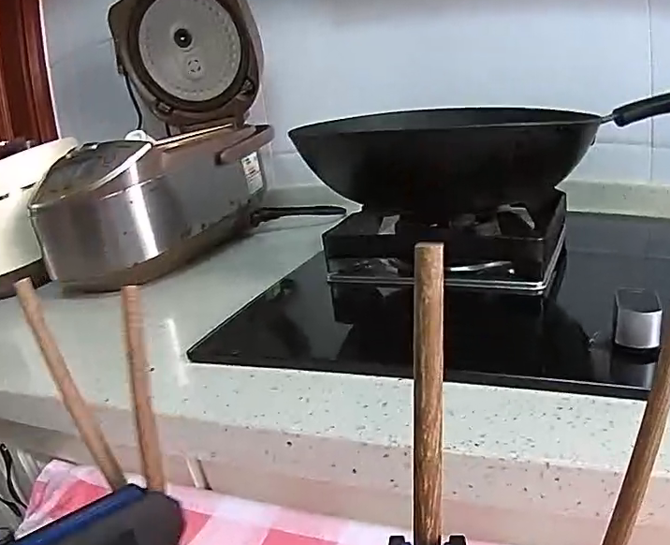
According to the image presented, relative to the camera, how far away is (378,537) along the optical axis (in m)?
0.366

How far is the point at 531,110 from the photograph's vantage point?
0.640m

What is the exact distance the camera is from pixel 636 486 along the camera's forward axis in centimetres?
11.3

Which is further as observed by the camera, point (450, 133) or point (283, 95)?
point (283, 95)

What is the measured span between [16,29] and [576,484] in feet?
4.532

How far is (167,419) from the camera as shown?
0.404 meters

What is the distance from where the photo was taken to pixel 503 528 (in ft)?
1.082

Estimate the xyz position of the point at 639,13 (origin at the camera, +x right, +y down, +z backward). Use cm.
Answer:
(39.1, -38.7, -67.0)

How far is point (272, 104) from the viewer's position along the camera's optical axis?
96.7cm

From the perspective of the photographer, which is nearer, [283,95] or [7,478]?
[7,478]

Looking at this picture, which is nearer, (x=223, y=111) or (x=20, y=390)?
(x=20, y=390)

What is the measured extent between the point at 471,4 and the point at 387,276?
483mm

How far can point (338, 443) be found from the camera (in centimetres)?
33.6

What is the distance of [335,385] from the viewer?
1.295 ft

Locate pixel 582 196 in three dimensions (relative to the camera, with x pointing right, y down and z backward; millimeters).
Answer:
(342, -121, -767)

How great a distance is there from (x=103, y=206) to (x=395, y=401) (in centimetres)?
47.9

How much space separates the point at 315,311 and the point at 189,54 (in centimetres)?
58.4

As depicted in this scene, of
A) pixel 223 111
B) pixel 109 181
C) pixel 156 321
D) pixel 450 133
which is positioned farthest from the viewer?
pixel 223 111

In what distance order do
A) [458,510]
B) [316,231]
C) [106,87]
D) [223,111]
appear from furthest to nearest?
1. [106,87]
2. [223,111]
3. [316,231]
4. [458,510]

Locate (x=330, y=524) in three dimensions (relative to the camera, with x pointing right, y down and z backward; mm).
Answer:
(-6, 179, -388)

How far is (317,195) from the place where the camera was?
0.958 meters

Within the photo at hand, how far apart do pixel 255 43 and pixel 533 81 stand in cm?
40.7

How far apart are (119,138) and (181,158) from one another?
52.0 centimetres
